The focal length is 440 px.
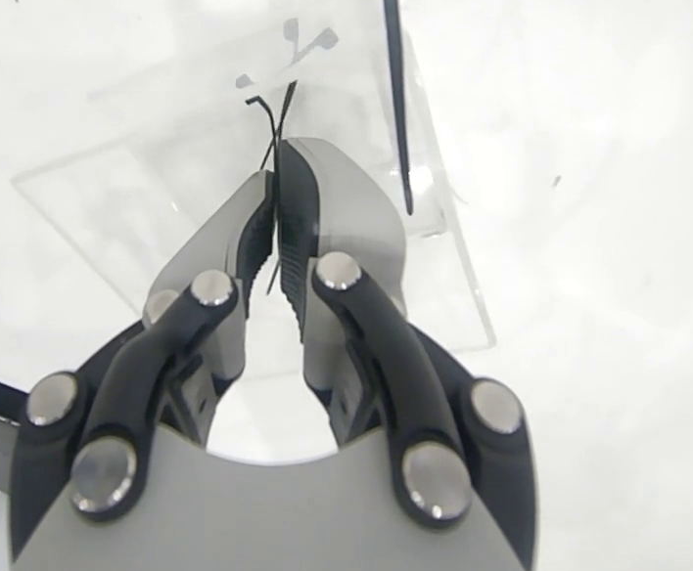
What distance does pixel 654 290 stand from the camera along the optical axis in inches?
7.17

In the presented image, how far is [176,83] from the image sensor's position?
11.1cm

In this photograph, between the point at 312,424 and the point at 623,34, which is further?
the point at 312,424

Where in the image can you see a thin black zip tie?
[271,117]

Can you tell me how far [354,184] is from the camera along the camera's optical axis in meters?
0.101

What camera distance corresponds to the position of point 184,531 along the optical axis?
0.207ft

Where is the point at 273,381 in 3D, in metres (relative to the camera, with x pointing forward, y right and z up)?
(0.234, -0.038, -0.045)

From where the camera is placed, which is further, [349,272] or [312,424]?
[312,424]

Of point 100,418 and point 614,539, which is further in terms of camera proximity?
point 614,539

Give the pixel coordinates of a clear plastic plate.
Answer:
(452, 290)

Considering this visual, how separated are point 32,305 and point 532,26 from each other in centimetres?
22.4

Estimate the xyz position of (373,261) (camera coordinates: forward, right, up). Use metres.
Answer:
(0.098, 0.005, 0.006)

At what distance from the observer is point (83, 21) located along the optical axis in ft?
0.312

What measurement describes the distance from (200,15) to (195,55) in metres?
0.011

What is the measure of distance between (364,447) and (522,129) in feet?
0.329

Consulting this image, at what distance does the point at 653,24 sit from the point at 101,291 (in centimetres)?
20.8

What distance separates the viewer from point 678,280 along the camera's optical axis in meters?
0.178

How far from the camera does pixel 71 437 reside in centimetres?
6.9

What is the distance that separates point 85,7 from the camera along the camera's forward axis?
9.2 centimetres
